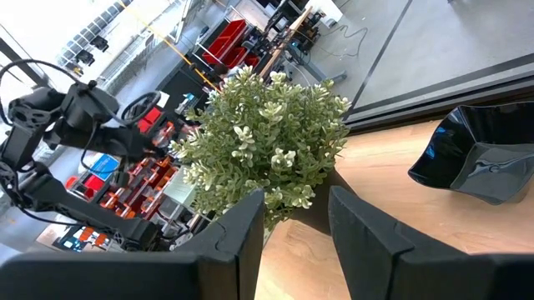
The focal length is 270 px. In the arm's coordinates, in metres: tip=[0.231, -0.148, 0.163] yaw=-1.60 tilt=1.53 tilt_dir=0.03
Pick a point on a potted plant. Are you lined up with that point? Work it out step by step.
Potted plant: pixel (268, 142)
Where the gripper would land if lowered straight down: below the image
Gap right in the image ≈ -0.032 m
Gap up in the image ≈ 0.137 m
Image right, in the arm's axes = (cos(yaw), sin(yaw)) = (cos(-1.60), sin(-1.60)) = (-0.029, -1.000)
Image up, in the arm's axes = (-sin(yaw), cos(yaw)) = (1.000, -0.029)
Move = gap right × image right + gap up × image up = -0.032 × (-0.029, -1.000) + 0.137 × (1.000, -0.029) = (0.138, 0.028) m
Goal = tip + move = (0.231, -0.148) + (0.138, 0.028) = (0.369, -0.120) m
Distance to move = √(0.138² + 0.028²) = 0.141 m
Lined up (within 0.02 m)? 0.141 ≥ 0.02, so no
